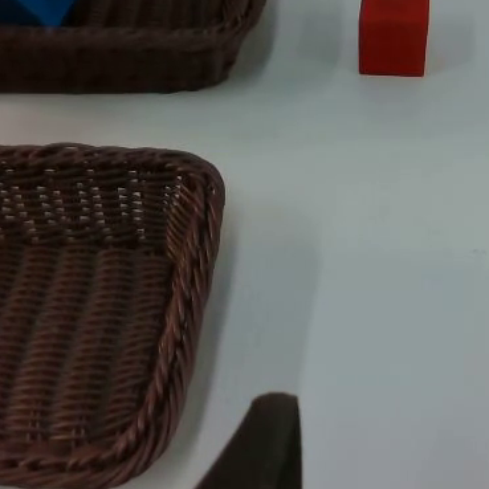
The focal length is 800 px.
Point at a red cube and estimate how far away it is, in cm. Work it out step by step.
Position in the image: (396, 5)
Edges: (359, 26), (426, 29)
Span in pixels = sqrt((426 - 359)**2 + (29 - 26)**2) = 67 px
True span ~ 4.7 cm
Distance from the camera = focal length * true span / span in pixels = 800 * 4.7 / 67 = 56.1 cm
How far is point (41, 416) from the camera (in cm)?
41.6
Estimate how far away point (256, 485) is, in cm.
8.7
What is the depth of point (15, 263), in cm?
48.3
